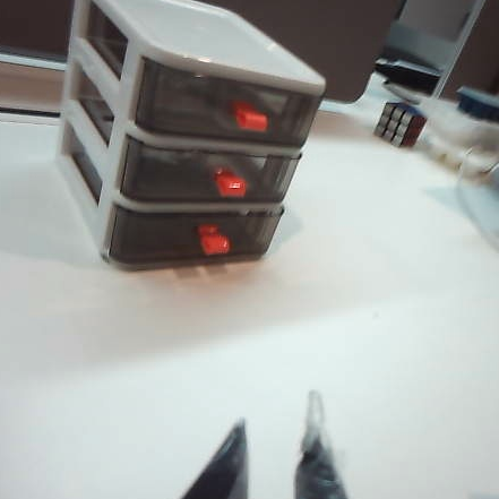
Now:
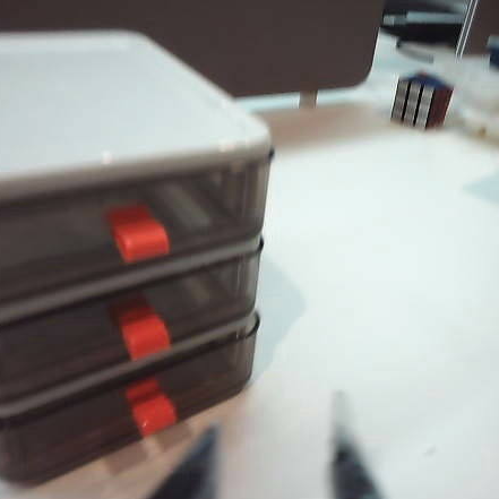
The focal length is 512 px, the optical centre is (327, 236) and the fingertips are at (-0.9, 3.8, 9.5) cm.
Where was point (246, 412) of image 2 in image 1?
[261, 270]
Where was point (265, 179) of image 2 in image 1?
[314, 111]
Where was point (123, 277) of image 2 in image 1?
[225, 144]
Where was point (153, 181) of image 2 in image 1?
[261, 89]
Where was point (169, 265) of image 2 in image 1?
[251, 146]
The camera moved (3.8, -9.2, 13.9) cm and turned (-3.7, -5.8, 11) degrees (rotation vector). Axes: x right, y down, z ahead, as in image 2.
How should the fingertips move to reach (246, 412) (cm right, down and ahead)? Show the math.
In image 1: (261, 270)
Lens distortion: small
Corrected for the turn = (261, 270) rotated by (3.7, 5.8, -11) degrees = (317, 244)
Disparity in y = 244 − 412 = -168 px
Pixels from centre = 244 − 236 = 8 px
Depth = (focal length × move down − pixels from centre × move ahead) / disparity = (512 × (-9.2) − 8 × 13.9) / (-168) = (-4710.4 − 111.2) / (-168) = -4821.6 / (-168) = 28.7 cm
Right of the camera = (x − centre x) × depth / focal length = (246 − 327) × 28.7 / 512 = -4.5 cm
Down from the camera = (y − centre y) × depth / focal length = (412 − 236) × 28.7 / 512 = 9.9 cm
From the fingertips = (right, down, depth) − fingertips = (-4.5, 9.9, 28.7) − (-0.9, 3.8, 9.5) = (-3.6, 6.1, 19.2) cm
If I closed now, would that point be between the fingertips? no
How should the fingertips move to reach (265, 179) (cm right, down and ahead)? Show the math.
In image 1: (314, 111)
Lens distortion: small
Corrected for the turn = (314, 111) rotated by (3.7, 5.8, -11) degrees = (339, 75)
Disparity in y = 75 − 179 = -104 px
Pixels from centre = 75 − 236 = -161 px
Depth = (focal length × move down − pixels from centre × move ahead) / disparity = (512 × (-9.2) − (-161) × 13.9) / (-104) = (-4710.4 − (-2237.9)) / (-104) = -2472.5 / (-104) = 23.8 cm
Right of the camera = (x − centre x) × depth / focal length = (265 − 327) × 23.8 / 512 = -2.9 cm
Down from the camera = (y − centre y) × depth / focal length = (179 − 236) × 23.8 / 512 = -2.6 cm
From the fingertips = (right, down, depth) − fingertips = (-2.9, -2.6, 23.8) − (-0.9, 3.8, 9.5) = (-2.0, -6.4, 14.3) cm
If I closed now, would that point be between the fingertips? no
